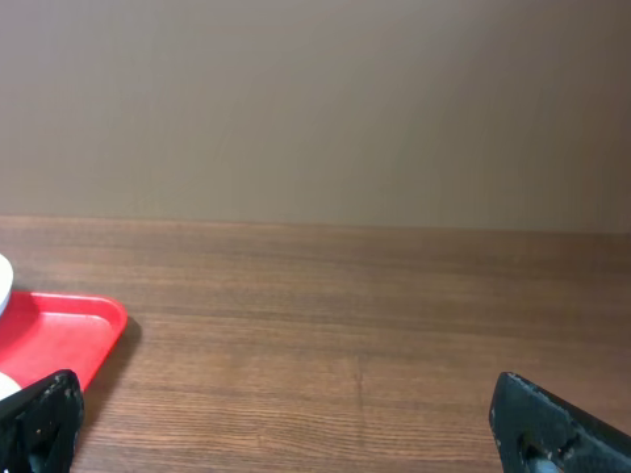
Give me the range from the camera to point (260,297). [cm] 44.6cm
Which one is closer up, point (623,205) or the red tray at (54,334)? The red tray at (54,334)
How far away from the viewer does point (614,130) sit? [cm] 57.2cm
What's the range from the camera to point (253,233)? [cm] 58.5cm
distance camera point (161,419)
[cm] 30.1cm
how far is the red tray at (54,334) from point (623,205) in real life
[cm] 72.2cm
